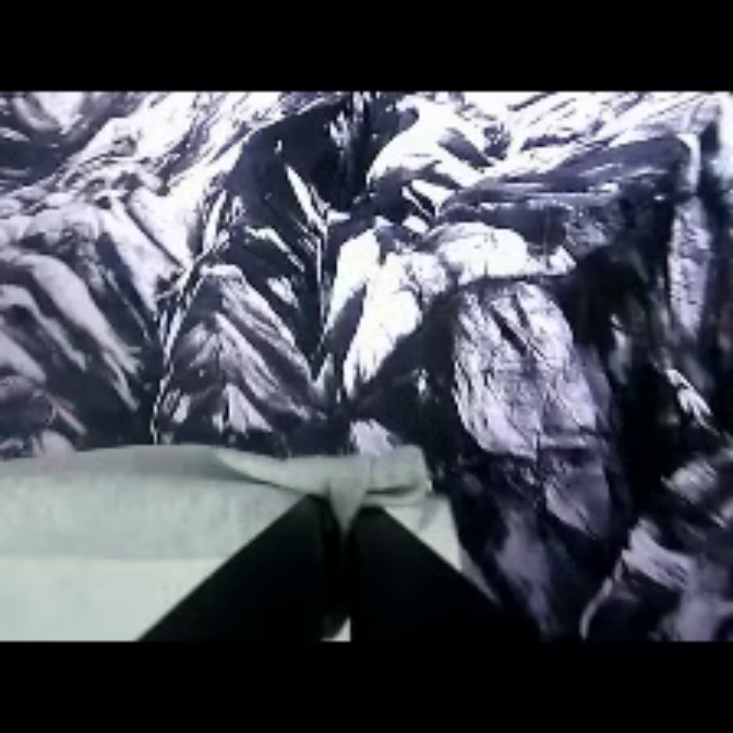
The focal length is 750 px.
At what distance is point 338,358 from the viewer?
14.57 inches

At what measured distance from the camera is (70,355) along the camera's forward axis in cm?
40.0

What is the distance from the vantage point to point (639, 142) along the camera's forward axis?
0.329 m

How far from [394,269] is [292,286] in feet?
0.165

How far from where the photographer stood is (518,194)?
34.2 cm

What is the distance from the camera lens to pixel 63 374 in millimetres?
403

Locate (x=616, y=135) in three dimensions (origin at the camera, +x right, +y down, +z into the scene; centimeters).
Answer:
(13.0, -11.9, 33.0)

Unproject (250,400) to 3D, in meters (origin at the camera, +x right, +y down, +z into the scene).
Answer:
(-0.035, -0.003, 0.383)

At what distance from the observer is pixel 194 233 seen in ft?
1.231

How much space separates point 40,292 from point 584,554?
0.306 m

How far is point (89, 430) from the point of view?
0.405 m

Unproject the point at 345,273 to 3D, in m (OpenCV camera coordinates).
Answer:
(0.012, -0.065, 0.363)

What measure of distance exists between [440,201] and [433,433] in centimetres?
11.0

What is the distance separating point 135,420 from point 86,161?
0.134 m

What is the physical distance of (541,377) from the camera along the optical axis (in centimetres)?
35.0

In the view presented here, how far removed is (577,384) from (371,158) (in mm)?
142

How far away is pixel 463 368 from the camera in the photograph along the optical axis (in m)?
0.357
